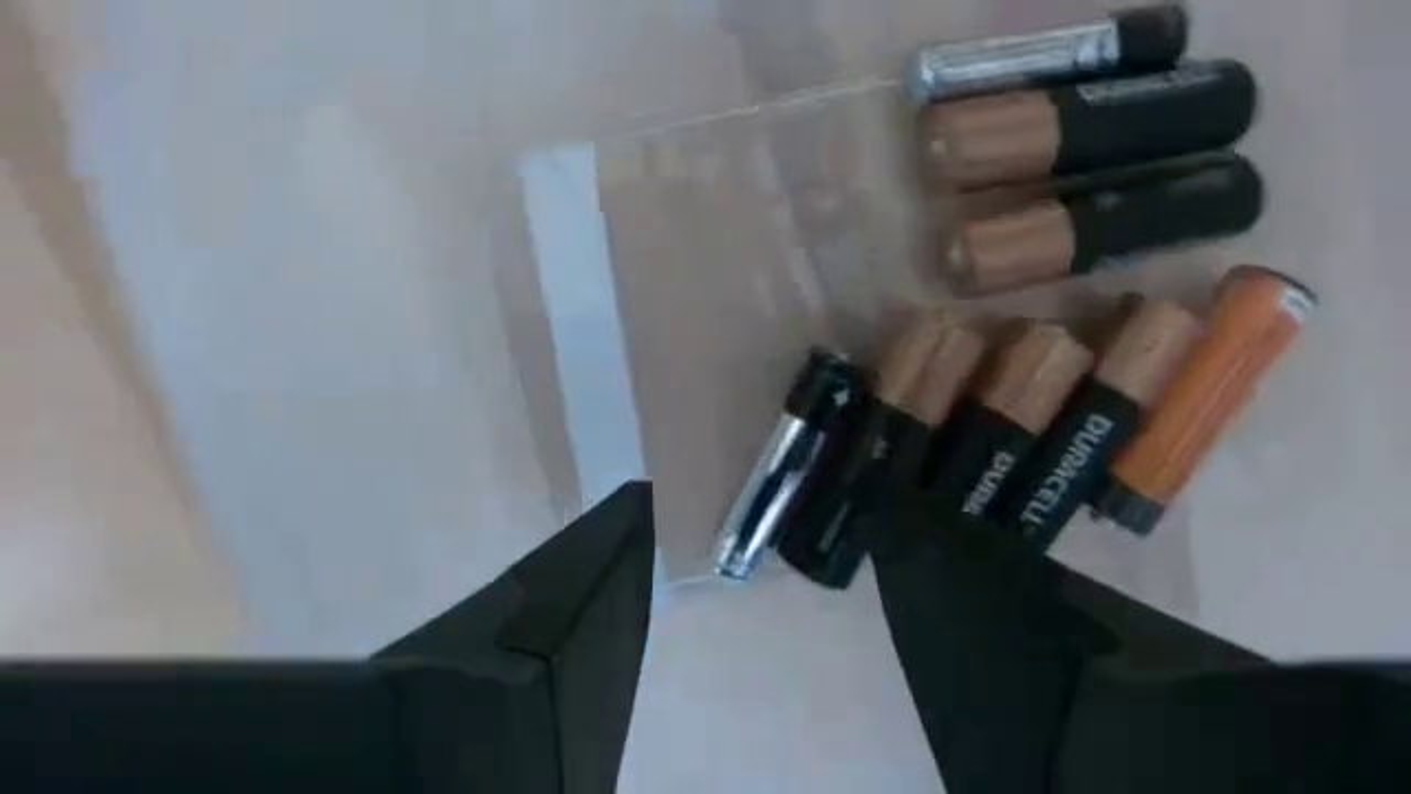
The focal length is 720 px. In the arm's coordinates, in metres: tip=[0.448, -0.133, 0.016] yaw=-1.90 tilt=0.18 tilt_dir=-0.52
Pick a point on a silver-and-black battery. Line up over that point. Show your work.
Silver-and-black battery: at (785, 477)
Spot straight below the gripper: (760, 488)
Gap right in the image ~ 0.004 m
Gap up in the image ~ 0.003 m
Image right, in the arm's axes = (cos(yaw), sin(yaw)) = (cos(-1.90), sin(-1.90)) = (-0.323, -0.946)
Image up, in the arm's axes = (-sin(yaw), cos(yaw)) = (0.946, -0.323)
Move = gap right * image right + gap up * image up = 0.004 * (-0.323, -0.946) + 0.003 * (0.946, -0.323) = (0.002, -0.005) m
Goal = tip + move = (0.448, -0.133) + (0.002, -0.005) = (0.450, -0.138) m
Distance to move = sqrt(0.002**2 + (-0.005)**2) = 0.005 m
Lined up already (within 0.02 m)? 0.005 < 0.02, so yes
